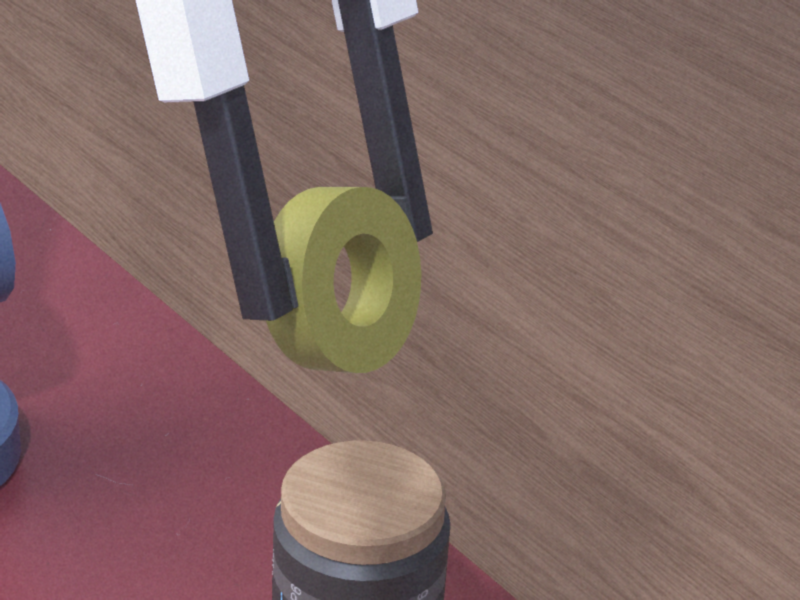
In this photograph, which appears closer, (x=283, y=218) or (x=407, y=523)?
(x=283, y=218)

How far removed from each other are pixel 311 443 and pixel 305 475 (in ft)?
0.77

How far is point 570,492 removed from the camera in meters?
2.15

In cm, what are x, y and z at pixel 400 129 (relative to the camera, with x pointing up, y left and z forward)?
(6.0, 0.0, 69.0)

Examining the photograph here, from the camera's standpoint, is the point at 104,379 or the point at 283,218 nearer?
the point at 283,218

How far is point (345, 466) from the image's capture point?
93.4cm

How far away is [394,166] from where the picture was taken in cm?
69.3

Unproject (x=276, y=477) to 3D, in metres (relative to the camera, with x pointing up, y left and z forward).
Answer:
(-0.102, 0.071, 1.132)

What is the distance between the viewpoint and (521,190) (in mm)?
2689

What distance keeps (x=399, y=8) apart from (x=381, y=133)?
0.04m

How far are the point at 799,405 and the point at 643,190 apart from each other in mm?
505

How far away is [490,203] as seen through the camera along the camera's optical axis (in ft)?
8.71

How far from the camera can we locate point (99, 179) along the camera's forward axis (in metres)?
2.65

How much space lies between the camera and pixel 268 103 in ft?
9.38

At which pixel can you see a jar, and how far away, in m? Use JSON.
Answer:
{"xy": [360, 526], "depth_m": 0.898}

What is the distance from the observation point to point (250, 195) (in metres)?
0.63

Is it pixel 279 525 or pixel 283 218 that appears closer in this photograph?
pixel 283 218

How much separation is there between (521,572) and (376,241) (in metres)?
1.39
